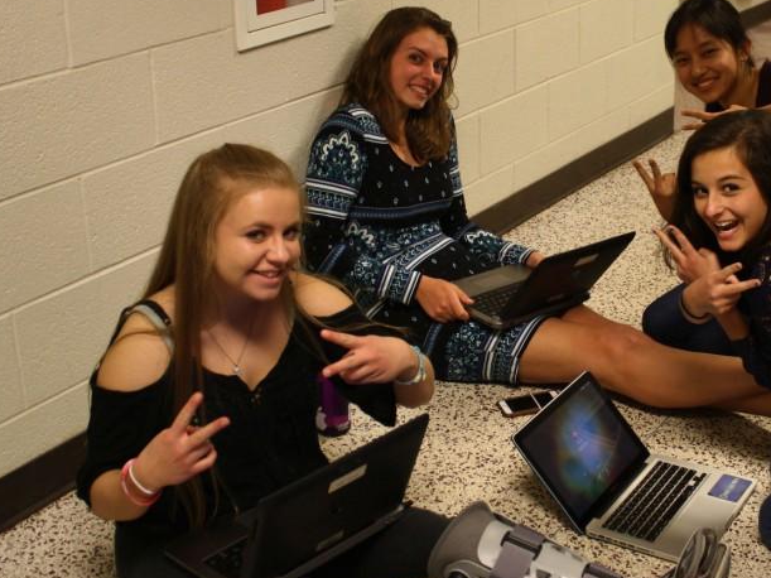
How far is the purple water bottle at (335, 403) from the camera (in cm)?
247.9
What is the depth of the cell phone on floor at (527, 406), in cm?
259.4
